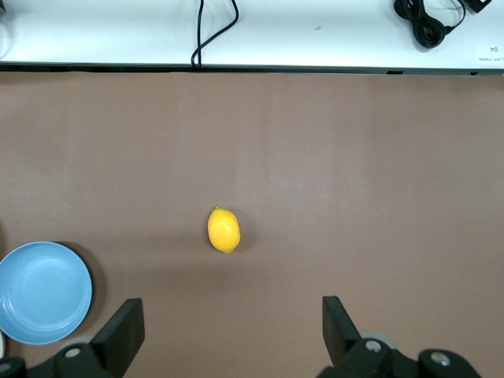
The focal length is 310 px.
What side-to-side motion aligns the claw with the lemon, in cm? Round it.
left by 4 cm
